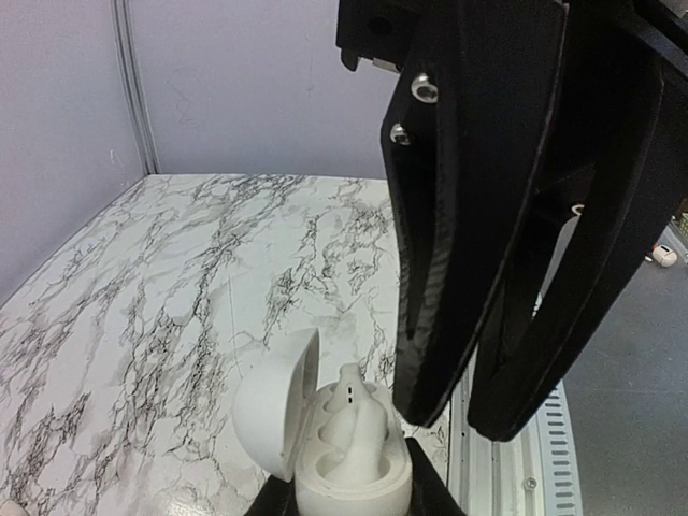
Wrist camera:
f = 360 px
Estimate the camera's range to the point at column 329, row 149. 74.1 cm.
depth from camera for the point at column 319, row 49 61.4 cm.
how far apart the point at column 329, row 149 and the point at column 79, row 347 59.5 cm.
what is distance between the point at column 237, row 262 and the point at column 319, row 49 43.8 cm.
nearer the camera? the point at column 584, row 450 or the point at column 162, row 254 The point at column 584, row 450.
